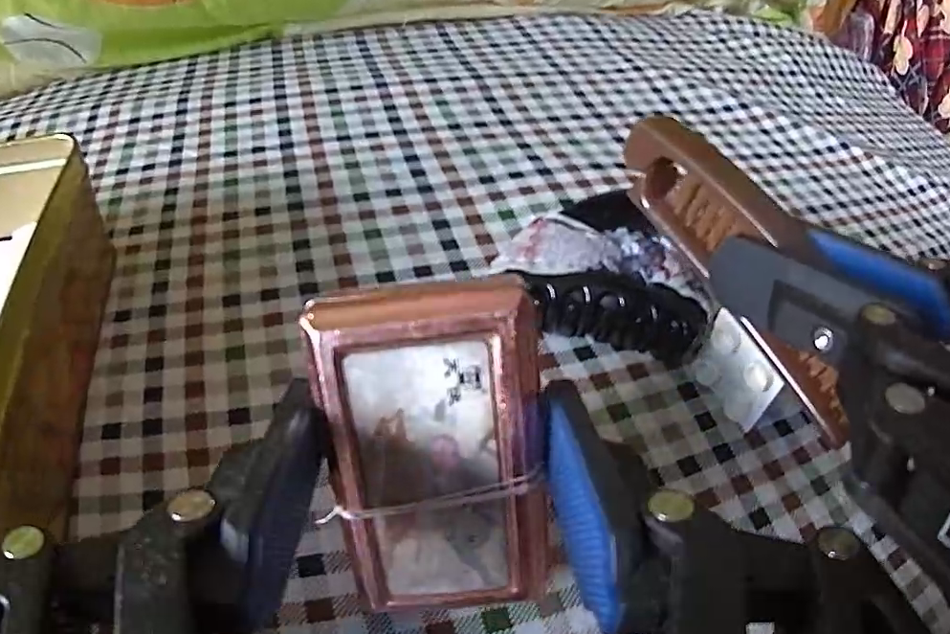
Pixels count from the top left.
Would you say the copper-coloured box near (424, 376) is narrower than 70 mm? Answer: yes
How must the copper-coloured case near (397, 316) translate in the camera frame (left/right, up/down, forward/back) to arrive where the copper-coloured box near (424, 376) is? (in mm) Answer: right: 5, down: 11 and forward: 1
